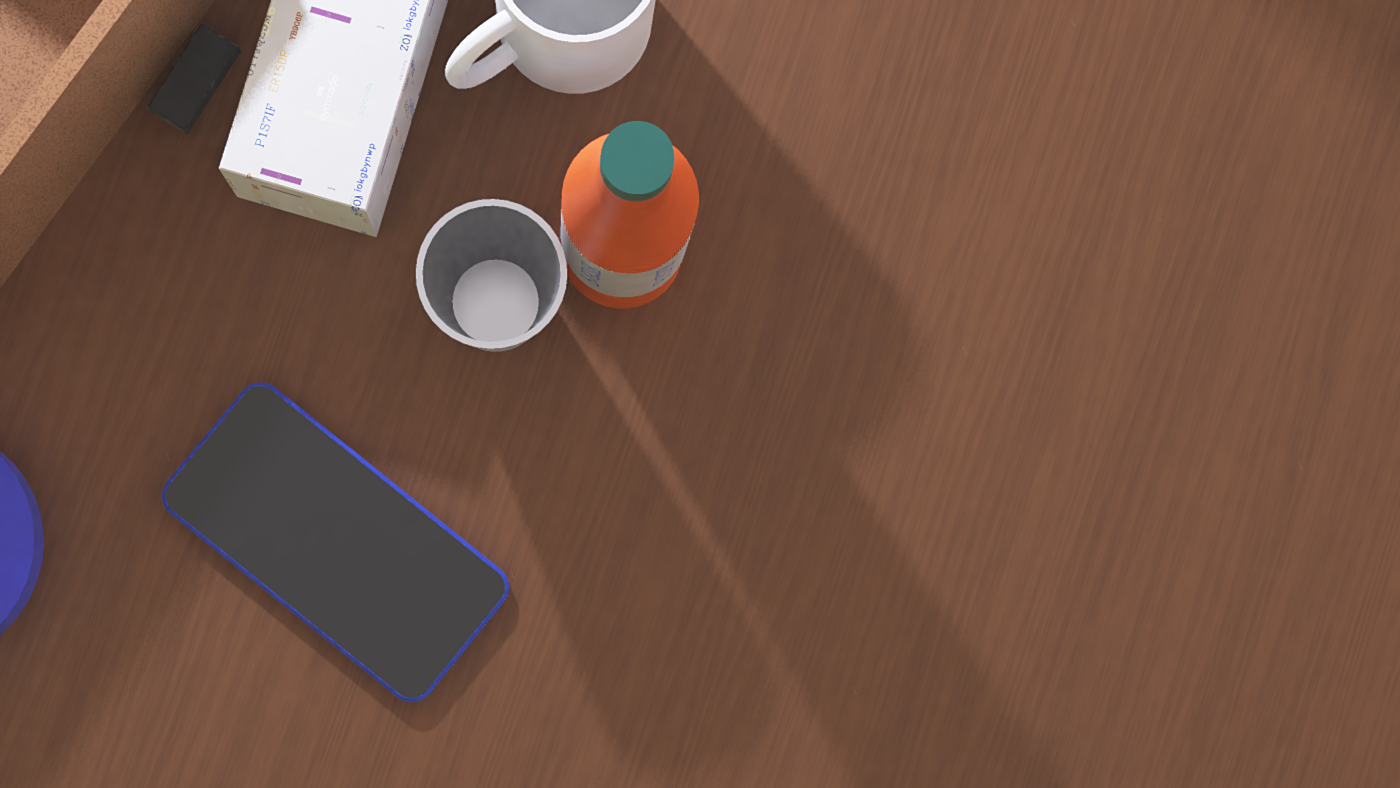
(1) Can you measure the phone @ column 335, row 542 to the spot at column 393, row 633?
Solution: 0.05m
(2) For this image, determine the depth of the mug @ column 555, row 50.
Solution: 1.23m
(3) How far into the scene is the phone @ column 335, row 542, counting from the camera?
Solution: 1.28m
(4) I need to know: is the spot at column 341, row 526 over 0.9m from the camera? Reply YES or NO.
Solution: YES
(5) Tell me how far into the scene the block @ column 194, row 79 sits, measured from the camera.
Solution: 1.30m
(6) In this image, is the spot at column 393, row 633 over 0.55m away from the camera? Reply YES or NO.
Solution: YES
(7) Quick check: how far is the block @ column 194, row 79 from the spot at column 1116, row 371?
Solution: 0.47m
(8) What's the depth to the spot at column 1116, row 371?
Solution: 1.32m
